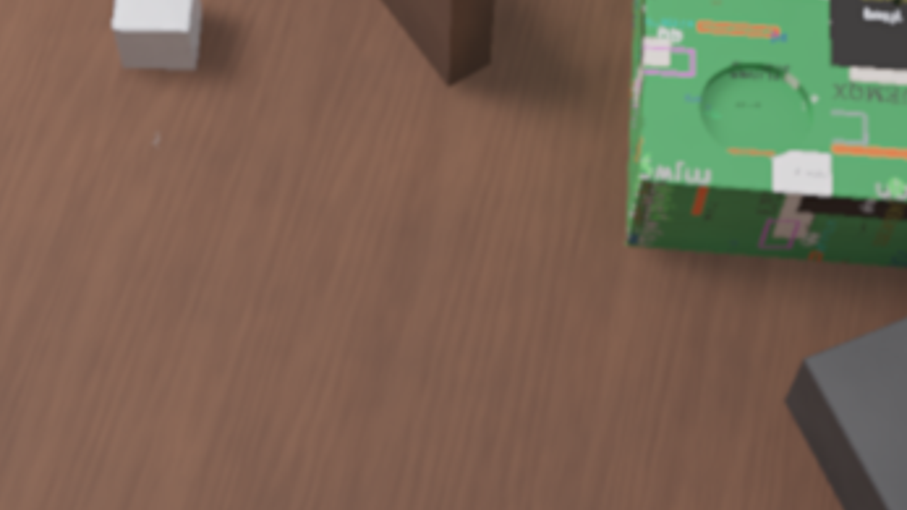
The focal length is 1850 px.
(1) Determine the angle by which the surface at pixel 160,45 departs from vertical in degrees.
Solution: 0 deg.
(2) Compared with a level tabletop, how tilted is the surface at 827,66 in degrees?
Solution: 0 deg.
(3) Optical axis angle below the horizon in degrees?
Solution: 64 deg.
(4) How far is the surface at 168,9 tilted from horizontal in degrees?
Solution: 0 deg.
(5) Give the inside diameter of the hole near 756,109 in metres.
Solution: 0.047 m.
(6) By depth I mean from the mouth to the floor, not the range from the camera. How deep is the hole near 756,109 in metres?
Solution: 0.006 m.
